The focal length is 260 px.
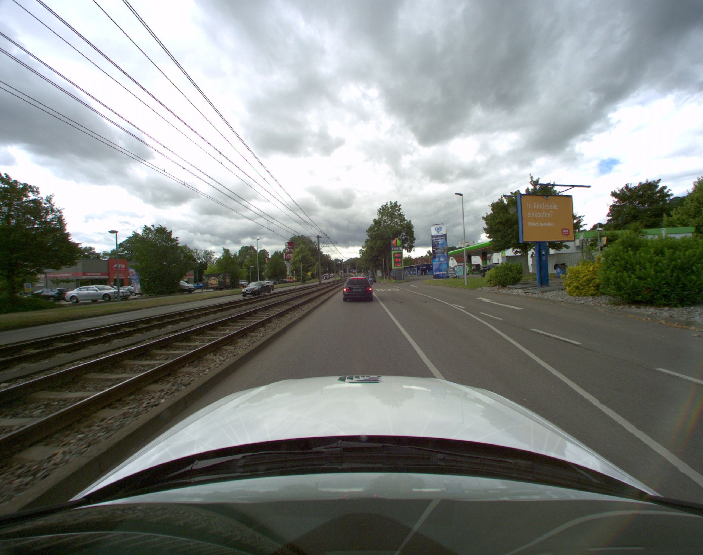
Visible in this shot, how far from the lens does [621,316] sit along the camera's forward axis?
25.1ft

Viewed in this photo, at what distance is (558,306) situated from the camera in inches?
398

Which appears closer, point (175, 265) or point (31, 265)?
point (31, 265)

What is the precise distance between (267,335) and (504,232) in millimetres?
22683

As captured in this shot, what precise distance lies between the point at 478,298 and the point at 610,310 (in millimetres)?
6507

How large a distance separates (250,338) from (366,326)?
10.9 ft

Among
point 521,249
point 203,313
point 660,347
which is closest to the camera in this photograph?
point 660,347

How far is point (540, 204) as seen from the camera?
48.4ft

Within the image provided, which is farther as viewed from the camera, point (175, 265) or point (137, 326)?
point (175, 265)

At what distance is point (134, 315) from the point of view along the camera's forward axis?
15.3m

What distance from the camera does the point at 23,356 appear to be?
202 inches

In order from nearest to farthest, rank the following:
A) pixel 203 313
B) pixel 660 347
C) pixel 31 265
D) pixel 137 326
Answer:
pixel 660 347, pixel 137 326, pixel 203 313, pixel 31 265

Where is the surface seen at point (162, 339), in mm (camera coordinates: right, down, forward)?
(-4994, 1622, 6790)

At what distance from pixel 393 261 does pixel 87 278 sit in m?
68.0

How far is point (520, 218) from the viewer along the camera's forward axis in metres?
14.5

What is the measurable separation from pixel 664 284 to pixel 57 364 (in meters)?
14.6

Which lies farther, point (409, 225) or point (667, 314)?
point (409, 225)

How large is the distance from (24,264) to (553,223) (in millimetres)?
32567

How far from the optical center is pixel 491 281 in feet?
62.4

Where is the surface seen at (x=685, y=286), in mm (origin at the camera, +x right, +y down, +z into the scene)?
(9124, 297, 7300)

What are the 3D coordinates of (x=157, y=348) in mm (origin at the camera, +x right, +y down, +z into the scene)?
(-4442, 1597, 5889)

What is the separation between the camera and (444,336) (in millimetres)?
6434

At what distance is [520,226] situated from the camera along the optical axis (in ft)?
47.6
